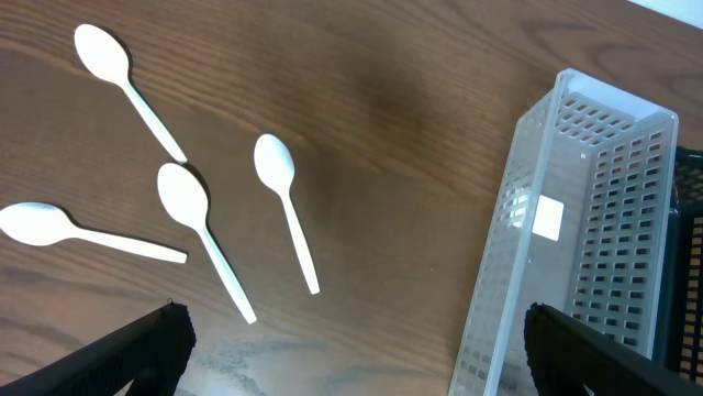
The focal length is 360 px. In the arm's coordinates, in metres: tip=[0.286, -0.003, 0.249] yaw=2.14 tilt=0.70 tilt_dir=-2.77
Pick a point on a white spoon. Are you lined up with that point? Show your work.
White spoon: at (181, 193)
Where the gripper would land if lowered vertically: (307, 294)
Offset right in the image ≈ -0.123 m
Offset up in the image ≈ 0.093 m
Image right, in the arm's axes = (cos(yaw), sin(yaw)) = (cos(2.14), sin(2.14)) = (-0.539, 0.842)
Image up, in the arm's axes = (-sin(yaw), cos(yaw)) = (-0.842, -0.539)
Move = offset right × image right + offset up × image up = -0.123 × (-0.539, 0.842) + 0.093 × (-0.842, -0.539) = (-0.012, -0.154) m
New position = tip + move = (0.286, -0.003) + (-0.012, -0.154) = (0.274, -0.157) m
Distance to move = √((-0.012)² + (-0.154)²) = 0.154 m
Lined up (within 0.02 m)? 0.154 ≥ 0.02, so no
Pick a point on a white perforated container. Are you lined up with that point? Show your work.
White perforated container: at (575, 260)
Where the gripper would land if lowered vertically: (307, 294)
Offset right in the image ≈ 0.293 m
Offset up in the image ≈ 0.036 m
Image right, in the arm's axes = (cos(yaw), sin(yaw)) = (cos(2.14), sin(2.14)) = (-0.539, 0.842)
Image up, in the arm's axes = (-sin(yaw), cos(yaw)) = (-0.842, -0.539)
Move = offset right × image right + offset up × image up = 0.293 × (-0.539, 0.842) + 0.036 × (-0.842, -0.539) = (-0.188, 0.227) m
New position = tip + move = (0.286, -0.003) + (-0.188, 0.227) = (0.098, 0.224) m
Distance to move = √((-0.188)² + 0.227²) = 0.295 m
Lined up (within 0.02 m)? 0.295 ≥ 0.02, so no
